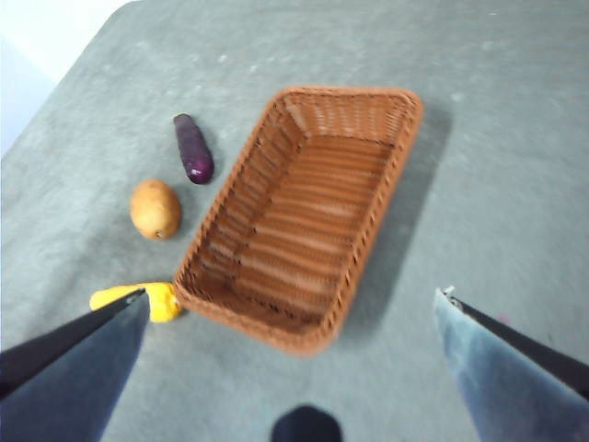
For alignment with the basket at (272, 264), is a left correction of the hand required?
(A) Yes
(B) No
(A)
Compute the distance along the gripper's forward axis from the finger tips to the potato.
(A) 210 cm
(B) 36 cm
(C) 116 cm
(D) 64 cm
(B)
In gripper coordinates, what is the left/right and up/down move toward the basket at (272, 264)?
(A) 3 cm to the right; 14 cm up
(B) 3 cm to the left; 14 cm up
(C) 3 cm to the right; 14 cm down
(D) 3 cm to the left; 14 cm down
(D)
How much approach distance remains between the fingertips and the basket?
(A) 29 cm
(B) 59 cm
(A)
